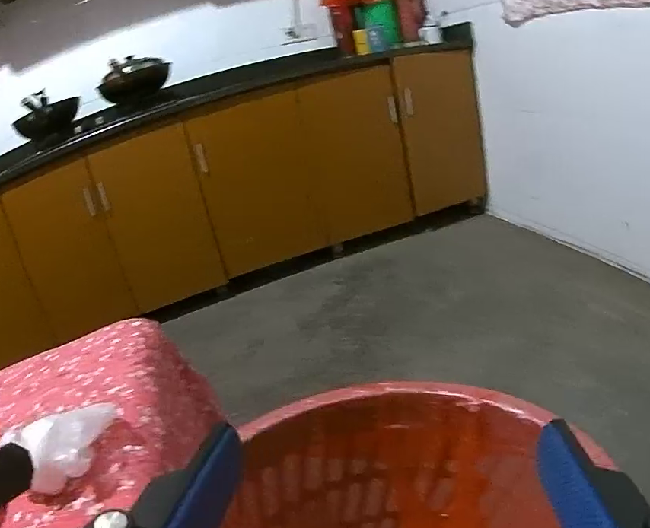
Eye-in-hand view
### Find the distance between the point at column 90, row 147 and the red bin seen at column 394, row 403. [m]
About 1.53 m apart.

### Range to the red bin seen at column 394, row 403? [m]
Around 0.31 m.

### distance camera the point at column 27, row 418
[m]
Its depth is about 0.39 m.

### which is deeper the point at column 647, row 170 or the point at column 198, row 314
Probably the point at column 198, row 314.

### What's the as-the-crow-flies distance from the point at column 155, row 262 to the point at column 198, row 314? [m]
0.25 m or so.

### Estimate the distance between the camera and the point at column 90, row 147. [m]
About 1.46 m from the camera.

